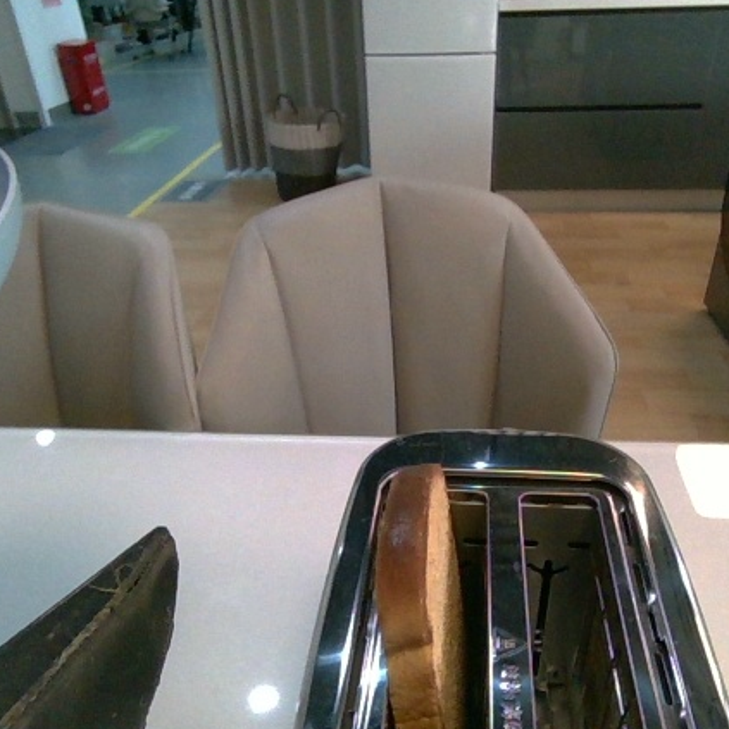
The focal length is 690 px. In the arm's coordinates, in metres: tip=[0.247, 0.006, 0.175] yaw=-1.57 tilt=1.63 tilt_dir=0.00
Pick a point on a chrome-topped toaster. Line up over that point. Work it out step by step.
Chrome-topped toaster: at (342, 638)
Spot straight below the gripper: below the image
Offset right in the image ~ -0.035 m
Offset up in the image ~ 0.117 m
Image right, in the arm's axes = (cos(yaw), sin(yaw)) = (cos(-1.57), sin(-1.57)) = (0.001, -1.000)
Image up, in the arm's axes = (-sin(yaw), cos(yaw)) = (1.000, 0.001)
Move = offset right * image right + offset up * image up = -0.035 * (0.001, -1.000) + 0.117 * (1.000, 0.001) = (0.117, 0.035) m
Goal = tip + move = (0.247, 0.006) + (0.117, 0.035) = (0.364, 0.041) m
Distance to move = sqrt(0.117**2 + 0.035**2) = 0.122 m
Already lined up (within 0.02 m)? 0.122 >= 0.02, so no
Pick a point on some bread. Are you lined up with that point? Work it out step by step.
Bread: at (417, 619)
Spot straight below the gripper: below the image
Offset right in the image ~ -0.006 m
Offset up in the image ~ 0.096 m
Image right, in the arm's axes = (cos(yaw), sin(yaw)) = (cos(-1.57), sin(-1.57)) = (0.001, -1.000)
Image up, in the arm's axes = (-sin(yaw), cos(yaw)) = (1.000, 0.001)
Move = offset right * image right + offset up * image up = -0.006 * (0.001, -1.000) + 0.096 * (1.000, 0.001) = (0.096, 0.006) m
Goal = tip + move = (0.247, 0.006) + (0.096, 0.006) = (0.343, 0.012) m
Distance to move = sqrt(0.096**2 + 0.006**2) = 0.096 m
Lined up (within 0.02 m)? 0.096 >= 0.02, so no
